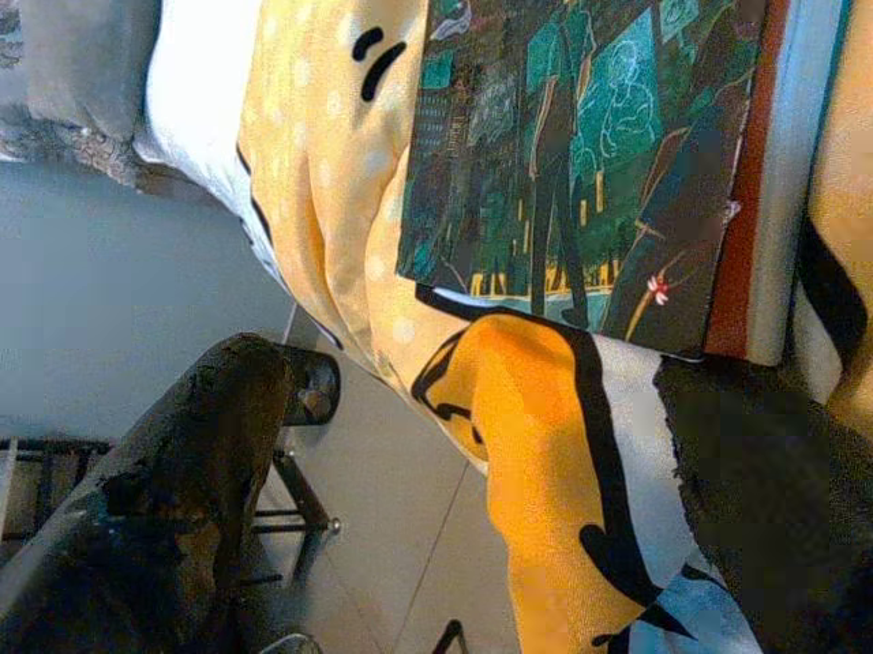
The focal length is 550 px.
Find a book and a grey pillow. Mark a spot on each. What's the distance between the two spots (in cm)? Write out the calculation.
Book: pixel (577, 132), depth ≈ 11.9 cm
Grey pillow: pixel (89, 48), depth ≈ 82.2 cm
Offset in the image plane ≈ 67.2 cm
Depth offset = 82.2 - 11.9 = 70.3 cm
Total distance = sqrt(offset in the image plane^2 + depth offset^2) = sqrt(67.2^2 + 70.3^2) = 97.3 cm
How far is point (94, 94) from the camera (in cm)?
83.9
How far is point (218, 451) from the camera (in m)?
0.070
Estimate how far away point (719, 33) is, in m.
0.087
